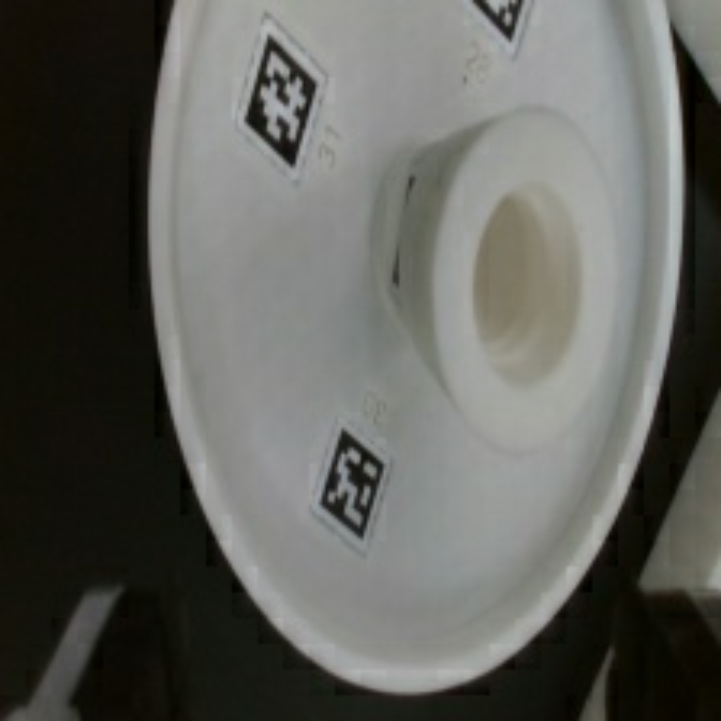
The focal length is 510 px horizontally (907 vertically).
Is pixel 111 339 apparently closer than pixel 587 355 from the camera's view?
No

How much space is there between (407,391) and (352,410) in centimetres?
2.3

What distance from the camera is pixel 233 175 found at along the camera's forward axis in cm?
18.9

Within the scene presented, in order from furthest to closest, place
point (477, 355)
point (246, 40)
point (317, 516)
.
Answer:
point (317, 516), point (246, 40), point (477, 355)

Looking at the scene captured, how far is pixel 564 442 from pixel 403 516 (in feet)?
0.233

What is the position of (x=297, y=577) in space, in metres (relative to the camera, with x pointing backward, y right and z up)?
(-0.202, -0.027, -0.050)

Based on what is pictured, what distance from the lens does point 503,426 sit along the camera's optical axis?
0.117 metres

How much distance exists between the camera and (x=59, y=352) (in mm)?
191

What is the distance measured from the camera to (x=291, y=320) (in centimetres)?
19.8

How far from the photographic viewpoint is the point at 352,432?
20.6 centimetres

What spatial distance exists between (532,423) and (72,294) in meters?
0.165

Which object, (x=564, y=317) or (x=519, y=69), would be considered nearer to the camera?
(x=564, y=317)

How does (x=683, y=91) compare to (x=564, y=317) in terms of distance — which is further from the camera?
(x=683, y=91)

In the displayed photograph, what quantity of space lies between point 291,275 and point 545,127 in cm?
11.0

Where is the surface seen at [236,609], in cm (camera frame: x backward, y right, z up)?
(-21.1, -5.3, -6.0)

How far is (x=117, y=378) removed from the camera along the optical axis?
0.639 feet

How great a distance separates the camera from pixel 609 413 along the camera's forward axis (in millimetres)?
217

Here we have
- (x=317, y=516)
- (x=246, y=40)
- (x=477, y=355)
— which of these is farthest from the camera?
(x=317, y=516)

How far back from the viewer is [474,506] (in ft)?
0.705

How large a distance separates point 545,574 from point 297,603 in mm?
105

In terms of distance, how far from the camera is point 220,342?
193mm

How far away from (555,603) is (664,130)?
118 mm

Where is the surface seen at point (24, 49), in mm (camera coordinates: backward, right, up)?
(-179, -120, 60)
